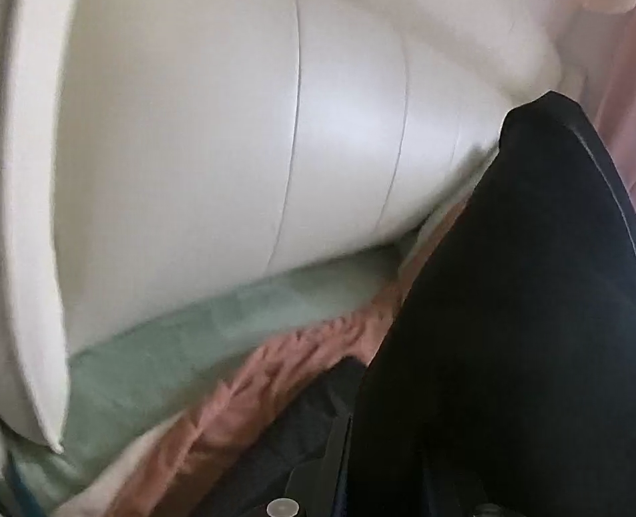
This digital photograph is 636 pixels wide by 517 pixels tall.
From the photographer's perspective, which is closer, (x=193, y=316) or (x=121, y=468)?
(x=121, y=468)

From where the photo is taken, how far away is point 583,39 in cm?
116.1

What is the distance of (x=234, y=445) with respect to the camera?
352 millimetres

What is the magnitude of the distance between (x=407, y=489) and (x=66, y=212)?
0.949ft

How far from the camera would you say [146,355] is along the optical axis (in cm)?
41.0

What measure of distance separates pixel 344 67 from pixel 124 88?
25.2 cm

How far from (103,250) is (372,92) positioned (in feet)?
1.146

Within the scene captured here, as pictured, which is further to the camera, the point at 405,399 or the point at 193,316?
the point at 193,316

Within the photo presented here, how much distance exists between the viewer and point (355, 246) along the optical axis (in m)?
0.659

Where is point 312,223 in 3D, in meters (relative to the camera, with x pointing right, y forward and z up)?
(-0.007, 0.511, 0.043)

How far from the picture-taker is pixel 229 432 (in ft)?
1.179

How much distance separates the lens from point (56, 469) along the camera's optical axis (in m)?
0.269

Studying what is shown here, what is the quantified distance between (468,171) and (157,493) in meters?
0.804

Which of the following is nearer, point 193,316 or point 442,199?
point 193,316

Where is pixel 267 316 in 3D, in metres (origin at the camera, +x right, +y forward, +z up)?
(-0.067, 0.538, -0.075)

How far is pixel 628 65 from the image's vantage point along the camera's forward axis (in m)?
1.059

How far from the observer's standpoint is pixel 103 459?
11.74 inches

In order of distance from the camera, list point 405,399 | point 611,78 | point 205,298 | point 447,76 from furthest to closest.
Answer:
point 611,78
point 447,76
point 205,298
point 405,399

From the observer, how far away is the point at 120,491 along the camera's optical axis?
0.262 m

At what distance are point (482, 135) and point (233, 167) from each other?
64.7 cm

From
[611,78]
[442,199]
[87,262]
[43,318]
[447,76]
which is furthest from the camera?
[611,78]

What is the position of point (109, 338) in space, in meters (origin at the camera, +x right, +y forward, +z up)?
(-0.225, 0.393, -0.075)

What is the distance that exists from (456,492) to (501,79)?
3.135ft
